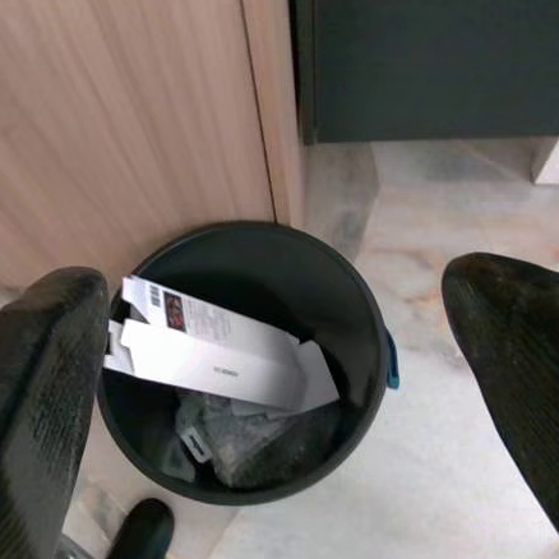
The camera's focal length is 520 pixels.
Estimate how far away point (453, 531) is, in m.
0.626
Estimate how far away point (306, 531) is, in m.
0.653
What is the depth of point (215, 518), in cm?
68.0
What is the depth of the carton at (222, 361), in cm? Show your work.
Real size ≈ 9.7 cm
Endpoints: (213, 395), (237, 314)
Apparent size = √((237 - 213)² + (395 - 314)²) = 84 px
Depth = focal length · real size / apparent size = 520 · 9.7 / 84 = 60.0 cm
